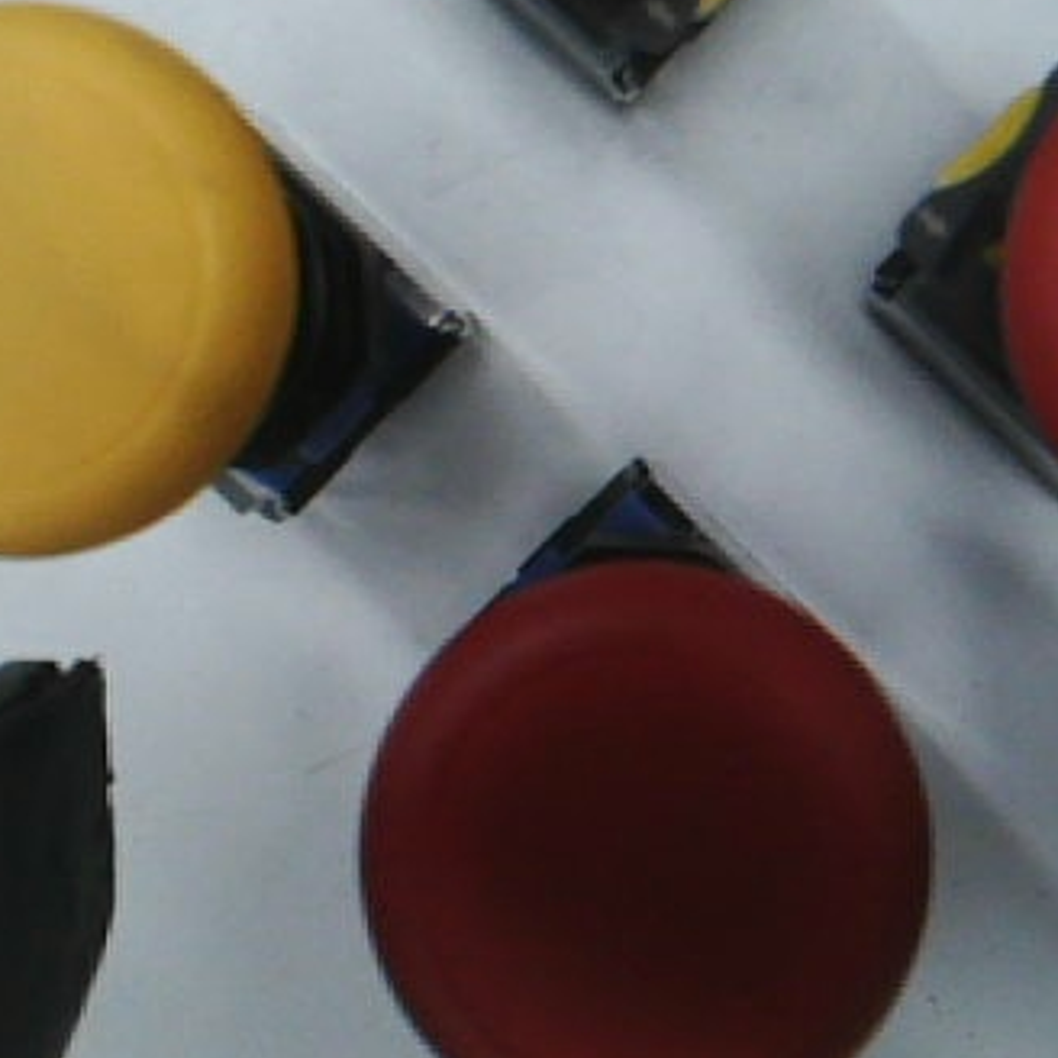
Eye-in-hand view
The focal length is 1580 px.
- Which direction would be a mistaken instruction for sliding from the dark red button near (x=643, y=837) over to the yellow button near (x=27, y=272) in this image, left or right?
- right
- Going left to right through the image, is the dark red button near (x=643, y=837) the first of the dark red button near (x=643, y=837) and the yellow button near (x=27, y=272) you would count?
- no
